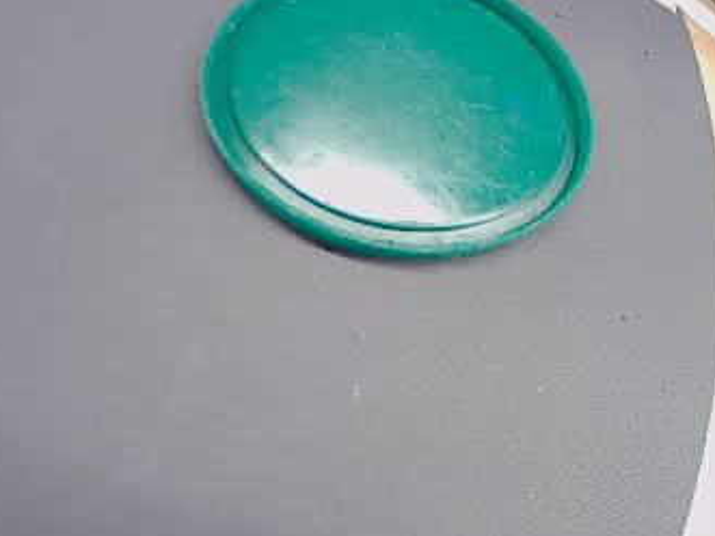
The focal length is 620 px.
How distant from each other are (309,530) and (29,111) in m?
0.116

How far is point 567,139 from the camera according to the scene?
0.125 m

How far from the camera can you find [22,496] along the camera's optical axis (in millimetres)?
98

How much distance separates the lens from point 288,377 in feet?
0.357

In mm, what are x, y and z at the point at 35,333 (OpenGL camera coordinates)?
(-64, -11, -107)

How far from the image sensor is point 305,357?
11.0 cm

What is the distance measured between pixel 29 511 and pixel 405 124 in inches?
4.29

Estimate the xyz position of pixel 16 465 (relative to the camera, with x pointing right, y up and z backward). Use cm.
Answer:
(-6.8, -3.6, -9.9)

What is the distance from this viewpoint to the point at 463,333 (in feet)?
0.372

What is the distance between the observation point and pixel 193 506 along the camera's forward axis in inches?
3.96

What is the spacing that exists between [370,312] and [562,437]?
4.5 cm

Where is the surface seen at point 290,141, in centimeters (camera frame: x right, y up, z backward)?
(-1.3, 2.6, -11.8)

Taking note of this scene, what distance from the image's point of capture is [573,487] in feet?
0.351

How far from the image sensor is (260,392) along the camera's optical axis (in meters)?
0.108

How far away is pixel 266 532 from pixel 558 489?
0.184ft

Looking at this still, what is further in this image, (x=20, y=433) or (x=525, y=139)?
(x=525, y=139)

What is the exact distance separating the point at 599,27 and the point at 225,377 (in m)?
0.143

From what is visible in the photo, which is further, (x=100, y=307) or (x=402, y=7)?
(x=402, y=7)

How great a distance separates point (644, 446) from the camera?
0.110 m

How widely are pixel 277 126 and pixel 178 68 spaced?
32 millimetres
